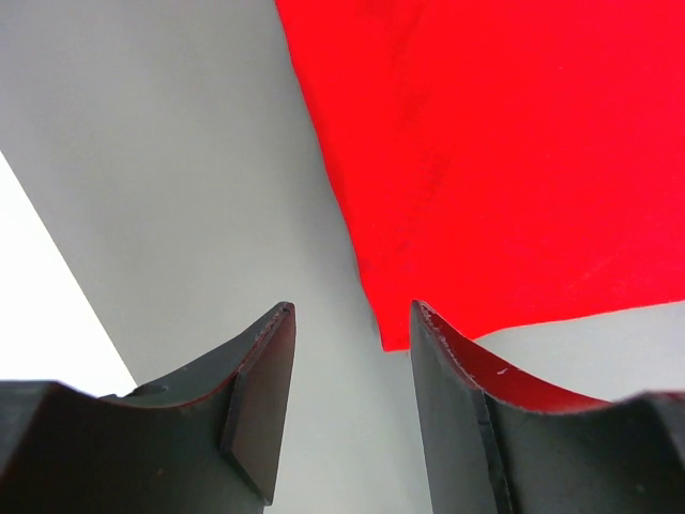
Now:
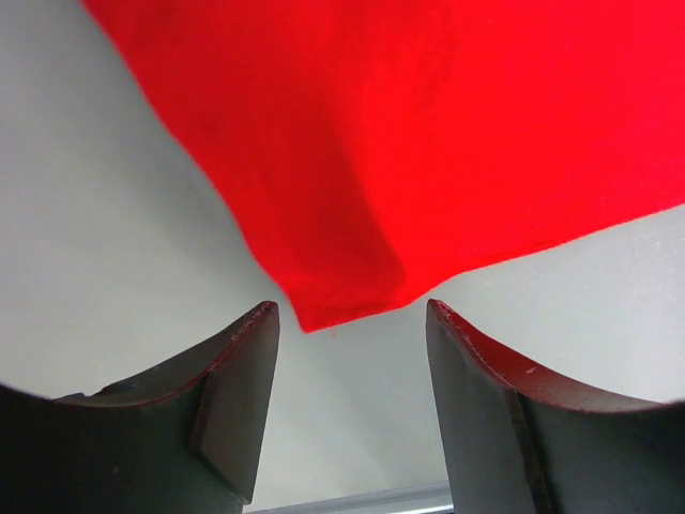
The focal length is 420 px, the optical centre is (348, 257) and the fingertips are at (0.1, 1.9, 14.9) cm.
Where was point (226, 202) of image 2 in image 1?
[350, 235]
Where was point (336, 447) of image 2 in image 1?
[378, 478]
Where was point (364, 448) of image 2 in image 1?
[402, 484]
